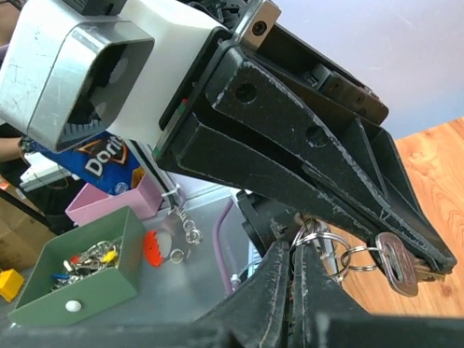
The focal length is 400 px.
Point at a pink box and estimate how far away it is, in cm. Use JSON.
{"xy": [93, 203], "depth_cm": 83.2}
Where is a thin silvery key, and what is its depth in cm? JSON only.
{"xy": [407, 271], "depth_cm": 15.1}
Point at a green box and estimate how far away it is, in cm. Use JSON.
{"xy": [107, 287], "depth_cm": 61.8}
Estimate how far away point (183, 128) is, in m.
0.156
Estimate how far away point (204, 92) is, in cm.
14.8
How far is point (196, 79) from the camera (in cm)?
15.9
